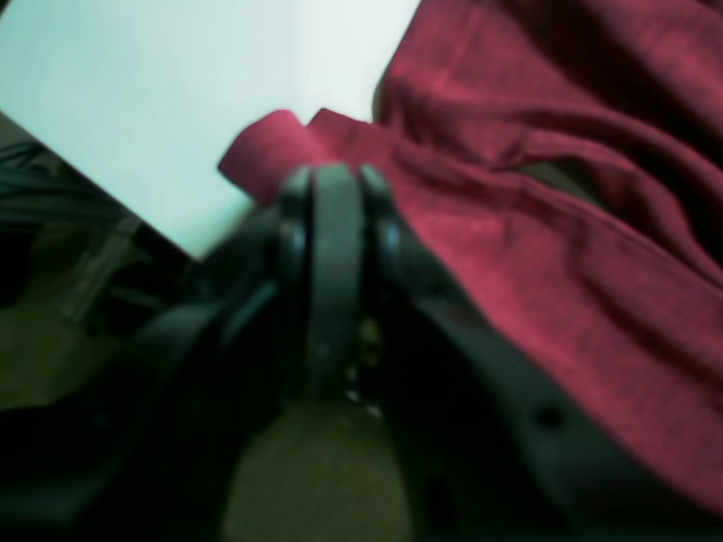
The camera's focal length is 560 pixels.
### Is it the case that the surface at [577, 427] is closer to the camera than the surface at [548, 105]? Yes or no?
yes

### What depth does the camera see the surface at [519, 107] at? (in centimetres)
about 19.1 centimetres

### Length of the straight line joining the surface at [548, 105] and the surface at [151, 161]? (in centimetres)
about 14.5 centimetres

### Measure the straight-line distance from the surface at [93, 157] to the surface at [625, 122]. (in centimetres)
about 19.2 centimetres

